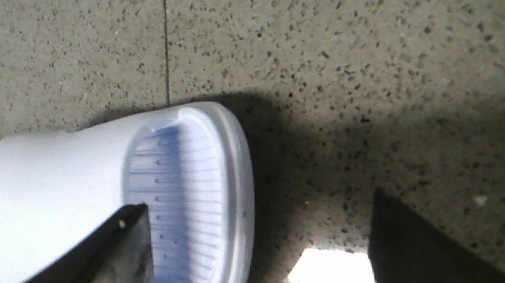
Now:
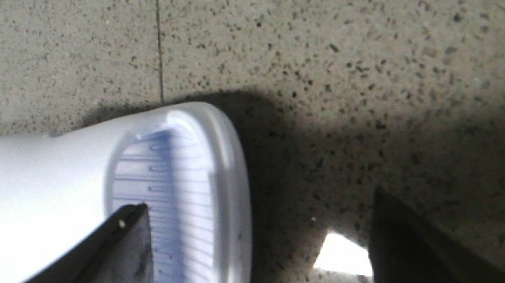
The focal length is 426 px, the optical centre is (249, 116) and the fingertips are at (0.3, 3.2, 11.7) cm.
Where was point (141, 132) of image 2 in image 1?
[156, 127]
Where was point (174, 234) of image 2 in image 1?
[180, 221]
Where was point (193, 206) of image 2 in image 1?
[199, 193]
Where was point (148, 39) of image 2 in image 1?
[156, 48]
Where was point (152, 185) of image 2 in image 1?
[159, 177]
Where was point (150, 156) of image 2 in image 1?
[159, 150]
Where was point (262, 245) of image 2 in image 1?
[260, 228]
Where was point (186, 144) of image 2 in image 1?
[194, 137]
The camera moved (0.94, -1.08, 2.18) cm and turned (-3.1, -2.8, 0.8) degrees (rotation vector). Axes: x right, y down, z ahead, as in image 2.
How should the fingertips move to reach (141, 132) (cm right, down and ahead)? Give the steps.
Same point in image 1: (156, 127)
Lens distortion: small
Corrected for the turn = (156, 127) rotated by (3.1, 2.8, -0.8) degrees = (178, 105)
Disparity in x = 178 - 141 = 37 px
Pixels from centre = 178 - 249 = -71 px
Depth = (focal length × move right - pixels from centre × move ahead) / disparity = (426 × 0.94 - (-71) × 2.18) / 37 = (400.44 - (-154.78)) / 37 = 555.22 / 37 = 15.0 cm
Right of the camera = (x - centre x) × depth / focal length = (141 - 249) × 15.0 / 426 = -3.8 cm
Down from the camera = (y - centre y) × depth / focal length = (132 - 116) × 15.0 / 426 = 0.6 cm
From the fingertips = (right, down, depth) - fingertips = (-3.8, 0.6, 15.0) - (0.3, 3.2, 11.7) = (-4.1, -2.6, 3.3) cm
Between the fingers? no
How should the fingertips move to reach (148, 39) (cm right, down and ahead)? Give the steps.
Same point in image 1: (156, 48)
Lens distortion: small
Corrected for the turn = (156, 48) rotated by (3.1, 2.8, -0.8) degrees = (176, 26)
Disparity in x = 176 - 148 = 28 px
Pixels from centre = 176 - 249 = -73 px
Depth = (focal length × move right - pixels from centre × move ahead) / disparity = (426 × 0.94 - (-73) × 2.18) / 28 = (400.44 - (-159.14)) / 28 = 559.58 / 28 = 20.0 cm
Right of the camera = (x - centre x) × depth / focal length = (148 - 249) × 20.0 / 426 = -4.7 cm
Down from the camera = (y - centre y) × depth / focal length = (39 - 116) × 20.0 / 426 = -3.6 cm
From the fingertips = (right, down, depth) - fingertips = (-4.7, -3.6, 20.0) - (0.3, 3.2, 11.7) = (-5.0, -6.8, 8.3) cm
Between the fingers? no
